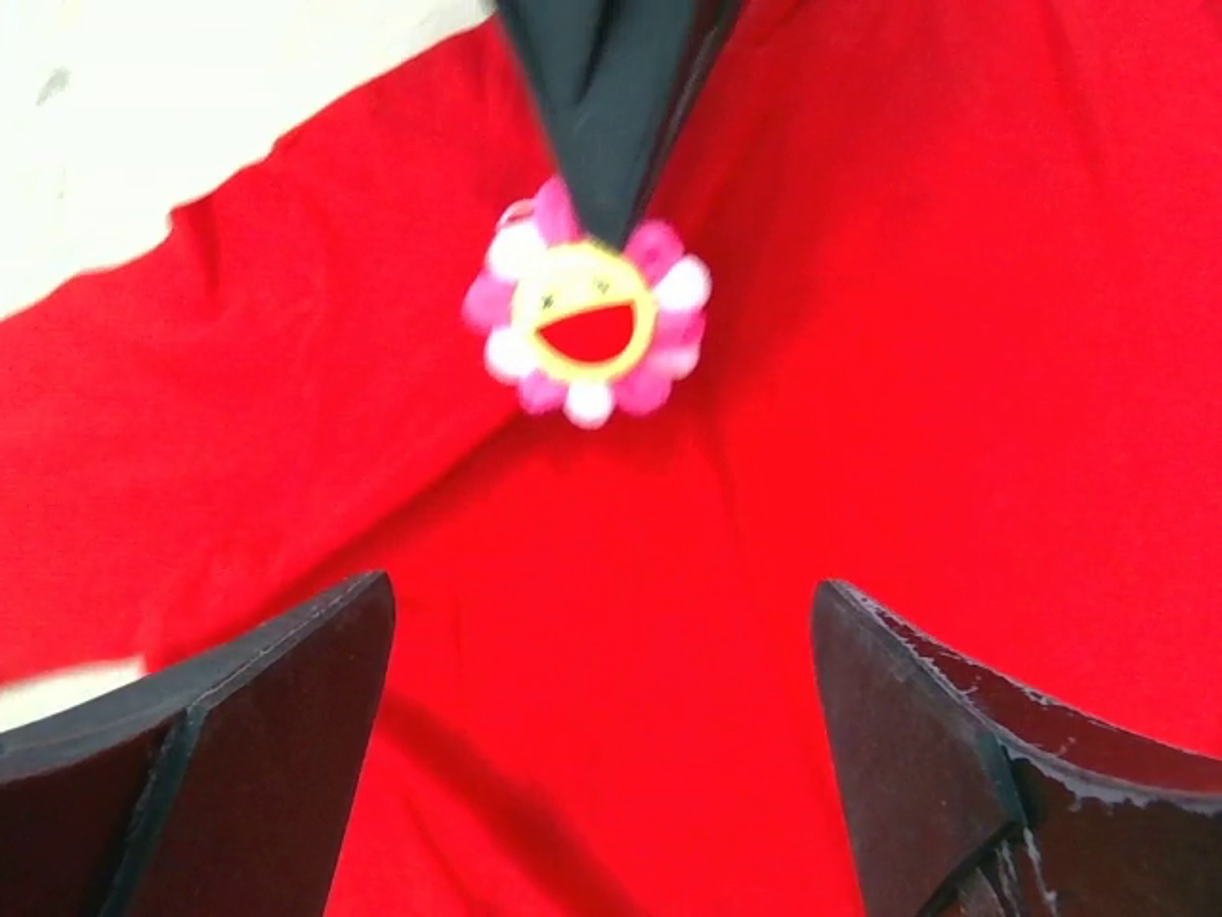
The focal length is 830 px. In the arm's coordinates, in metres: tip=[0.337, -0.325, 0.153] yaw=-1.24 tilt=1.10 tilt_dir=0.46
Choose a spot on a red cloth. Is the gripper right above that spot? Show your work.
Red cloth: at (1054, 409)
Going straight down, the gripper lands at: (709, 632)
Error right in the picture ≈ 0.113 m
Error up in the picture ≈ 0.070 m
Picture right, in the arm's axes = (cos(yaw), sin(yaw)) = (cos(-1.24), sin(-1.24)) = (0.325, -0.946)
Picture up, in the arm's axes = (-sin(yaw), cos(yaw)) = (0.946, 0.325)
Move = error right * picture right + error up * picture up = 0.113 * (0.325, -0.946) + 0.070 * (0.946, 0.325) = (0.103, -0.084) m
Goal = tip + move = (0.337, -0.325) + (0.103, -0.084) = (0.440, -0.409) m
Length of the move = sqrt(0.103^2 + (-0.084)^2) = 0.133 m
Lined up (within 0.02 m)? 0.133 >= 0.02, so no
